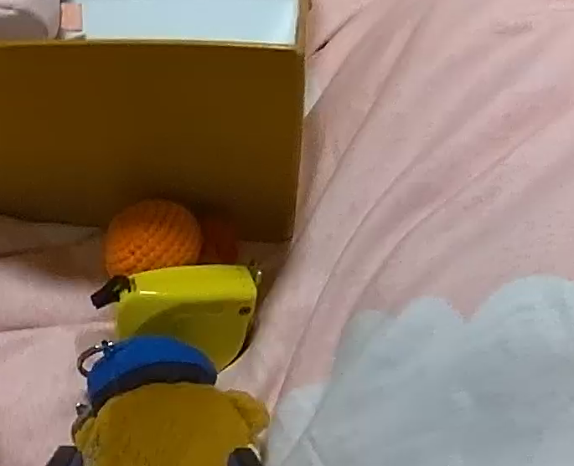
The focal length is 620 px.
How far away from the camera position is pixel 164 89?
0.208m

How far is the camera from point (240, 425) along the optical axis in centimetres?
19.0

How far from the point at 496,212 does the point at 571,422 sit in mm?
73

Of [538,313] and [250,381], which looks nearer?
[538,313]

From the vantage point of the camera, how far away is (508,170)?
207mm

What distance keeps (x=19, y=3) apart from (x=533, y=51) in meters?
0.253

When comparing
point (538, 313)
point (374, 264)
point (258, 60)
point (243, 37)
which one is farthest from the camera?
point (243, 37)

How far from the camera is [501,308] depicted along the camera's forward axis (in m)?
0.178

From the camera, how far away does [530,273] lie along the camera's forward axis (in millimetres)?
178

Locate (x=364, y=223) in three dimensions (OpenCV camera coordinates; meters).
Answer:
(0.029, -0.004, 0.232)

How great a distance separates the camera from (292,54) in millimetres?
192

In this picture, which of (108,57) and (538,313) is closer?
(538,313)

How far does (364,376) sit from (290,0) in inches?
10.26

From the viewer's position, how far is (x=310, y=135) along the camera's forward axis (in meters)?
0.295

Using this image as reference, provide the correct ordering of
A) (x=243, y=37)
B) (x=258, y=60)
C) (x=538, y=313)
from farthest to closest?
(x=243, y=37)
(x=258, y=60)
(x=538, y=313)

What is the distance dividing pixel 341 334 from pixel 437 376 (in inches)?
1.91

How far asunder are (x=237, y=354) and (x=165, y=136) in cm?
8.9

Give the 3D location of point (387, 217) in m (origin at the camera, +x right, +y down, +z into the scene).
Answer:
(0.037, -0.006, 0.229)

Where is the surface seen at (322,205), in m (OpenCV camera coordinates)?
(0.015, -0.011, 0.259)

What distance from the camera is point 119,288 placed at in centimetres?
22.7

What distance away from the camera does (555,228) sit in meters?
0.181

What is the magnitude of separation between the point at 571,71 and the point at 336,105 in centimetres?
11.4

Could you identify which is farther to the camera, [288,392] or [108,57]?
[288,392]
